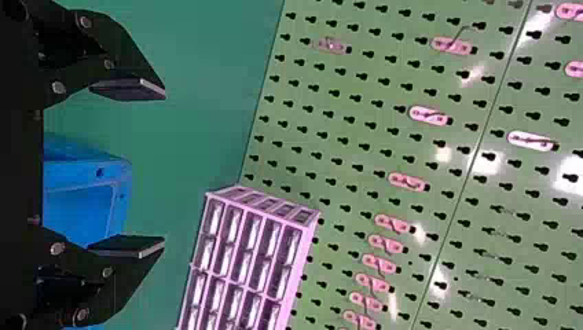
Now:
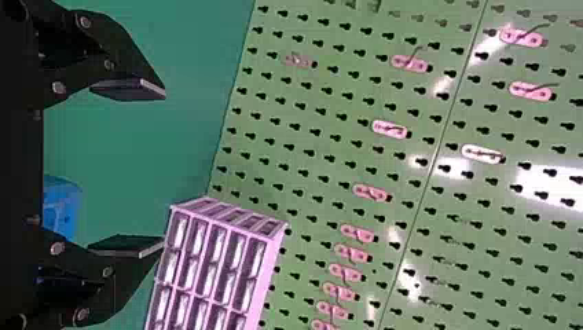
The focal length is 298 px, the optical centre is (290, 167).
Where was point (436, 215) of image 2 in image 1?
[478, 205]
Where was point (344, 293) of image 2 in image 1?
[378, 284]
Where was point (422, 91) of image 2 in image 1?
[465, 75]
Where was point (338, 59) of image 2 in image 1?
[374, 44]
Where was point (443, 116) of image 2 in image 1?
[488, 101]
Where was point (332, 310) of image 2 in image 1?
[365, 301]
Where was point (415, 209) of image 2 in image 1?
[456, 199]
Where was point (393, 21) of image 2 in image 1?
[435, 2]
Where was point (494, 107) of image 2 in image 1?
[546, 91]
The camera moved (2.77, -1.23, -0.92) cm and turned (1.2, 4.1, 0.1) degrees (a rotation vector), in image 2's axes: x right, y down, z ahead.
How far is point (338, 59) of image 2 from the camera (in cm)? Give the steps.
Same point in image 1: (374, 44)
Lens distortion: small
With the camera's turn undone = (374, 44) rotated by (-1.2, -4.1, -0.1) degrees = (351, 53)
Shift in x = 351 − 338 = 13 px
Pixels from centre = 351 − 290 = 61 px
Depth = (focal length × move right − pixels from centre × move ahead) / shift = (298 × 2.77 − 61 × (-0.92)) / 13 = (825.46 − (-56.12)) / 13 = 881.58 / 13 = 67.8 cm
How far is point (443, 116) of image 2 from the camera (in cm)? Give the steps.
Same point in image 1: (488, 101)
Lens distortion: small
With the camera's turn undone = (488, 101) rotated by (-1.2, -4.1, -0.1) degrees = (458, 110)
Shift in x = 458 − 443 = 15 px
Pixels from centre = 458 − 290 = 168 px
Depth = (focal length × move right − pixels from centre × move ahead) / shift = (298 × 2.77 − 168 × (-0.92)) / 15 = (825.46 − (-154.56)) / 15 = 980.02 / 15 = 65.3 cm
